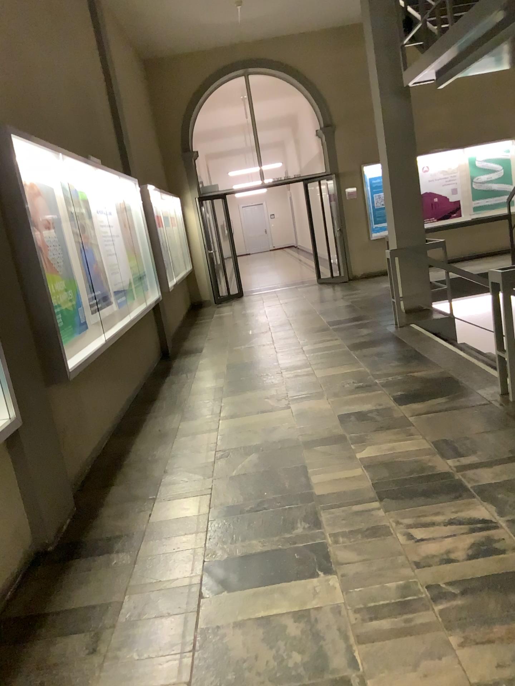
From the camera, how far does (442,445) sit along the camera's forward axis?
337cm

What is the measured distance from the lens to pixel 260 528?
2.81 m

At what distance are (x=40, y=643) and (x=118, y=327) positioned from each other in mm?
2816

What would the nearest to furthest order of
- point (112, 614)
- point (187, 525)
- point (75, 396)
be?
point (112, 614) → point (187, 525) → point (75, 396)

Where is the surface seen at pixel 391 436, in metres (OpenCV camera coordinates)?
(0.86, 0.64, 3.61)

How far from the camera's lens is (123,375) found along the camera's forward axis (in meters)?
4.97

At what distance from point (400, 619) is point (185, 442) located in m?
2.33

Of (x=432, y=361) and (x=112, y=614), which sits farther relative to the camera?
(x=432, y=361)

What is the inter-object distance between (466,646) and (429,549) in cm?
54

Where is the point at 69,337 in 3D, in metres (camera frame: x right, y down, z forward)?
(-1.28, 0.01, 3.91)

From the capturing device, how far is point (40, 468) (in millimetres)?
3016

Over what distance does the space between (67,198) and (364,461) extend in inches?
114

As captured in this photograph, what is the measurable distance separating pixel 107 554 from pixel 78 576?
0.17 metres

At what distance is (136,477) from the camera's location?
3645 mm

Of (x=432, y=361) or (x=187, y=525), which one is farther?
(x=432, y=361)

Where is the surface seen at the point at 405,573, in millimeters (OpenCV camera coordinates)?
(594, 951, 2273)

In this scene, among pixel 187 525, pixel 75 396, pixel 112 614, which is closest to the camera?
pixel 112 614

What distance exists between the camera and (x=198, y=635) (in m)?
2.12

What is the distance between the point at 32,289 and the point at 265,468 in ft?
5.64

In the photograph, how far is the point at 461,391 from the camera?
13.8 feet

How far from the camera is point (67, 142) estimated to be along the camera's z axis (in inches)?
193

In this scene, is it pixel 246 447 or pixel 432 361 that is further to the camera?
pixel 432 361

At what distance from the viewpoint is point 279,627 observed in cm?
210
